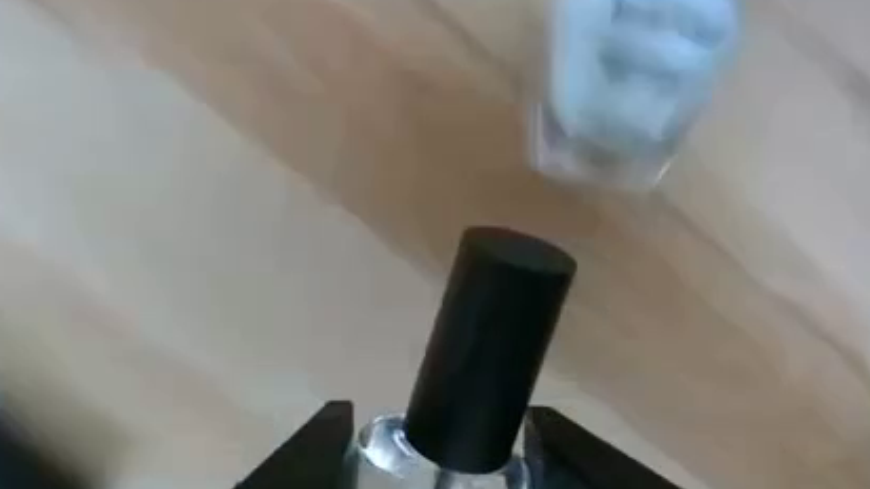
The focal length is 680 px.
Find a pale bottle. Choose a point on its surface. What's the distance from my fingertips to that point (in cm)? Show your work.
Where the fingertips would meet: pixel (439, 432), depth ≈ 10.9 cm
Pale bottle: pixel (635, 41), depth ≈ 10.1 cm
Ahead = object depth - fingertip depth = 10.1 - 10.9 = -0.8 cm
Right of the fingertips ≈ 2.8 cm
Down from the fingertips ≈ -6.0 cm
Straight-line distance = sqrt(ahead^2 + right^2 + down^2) = sqrt((-0.8)^2 + 2.8^2 + (-6.0)^2) = 6.7 cm
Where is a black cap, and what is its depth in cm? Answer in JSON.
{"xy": [443, 460], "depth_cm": 8.8}
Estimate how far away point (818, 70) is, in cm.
10.6
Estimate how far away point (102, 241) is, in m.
0.127
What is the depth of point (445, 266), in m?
0.123
